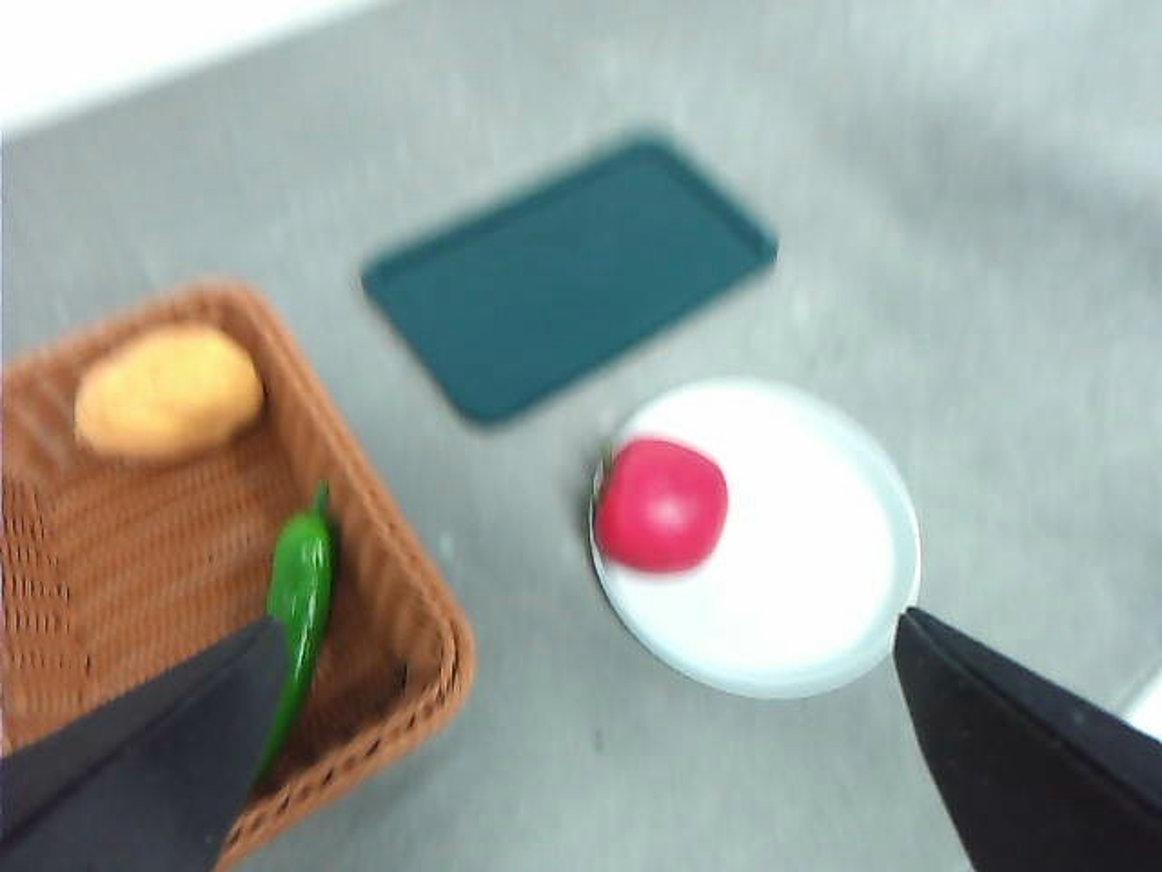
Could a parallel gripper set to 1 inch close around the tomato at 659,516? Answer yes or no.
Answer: no
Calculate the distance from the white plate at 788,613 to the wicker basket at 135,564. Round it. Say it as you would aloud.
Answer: fourteen inches
